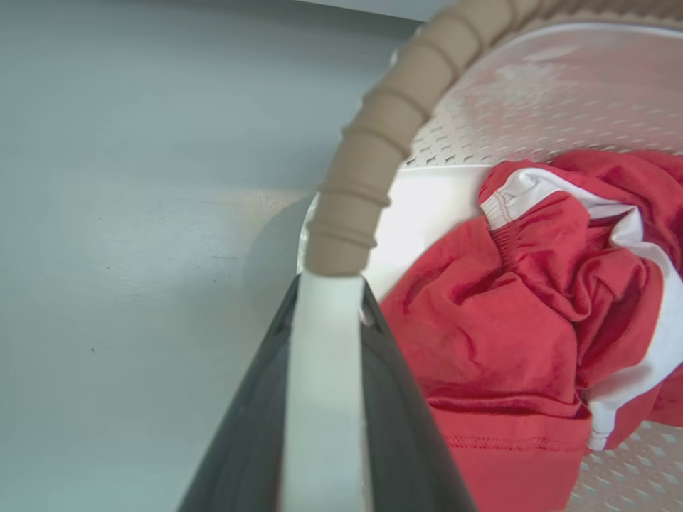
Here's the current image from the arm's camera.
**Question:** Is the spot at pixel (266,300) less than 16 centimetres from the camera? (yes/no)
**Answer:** No

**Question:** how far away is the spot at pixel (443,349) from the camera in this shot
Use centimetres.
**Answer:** About 18.0 centimetres

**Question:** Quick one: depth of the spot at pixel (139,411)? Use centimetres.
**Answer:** About 18.1 centimetres

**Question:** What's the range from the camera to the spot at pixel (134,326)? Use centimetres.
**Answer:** About 17.9 centimetres

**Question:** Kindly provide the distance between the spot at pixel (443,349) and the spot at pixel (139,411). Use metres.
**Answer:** About 0.169 metres

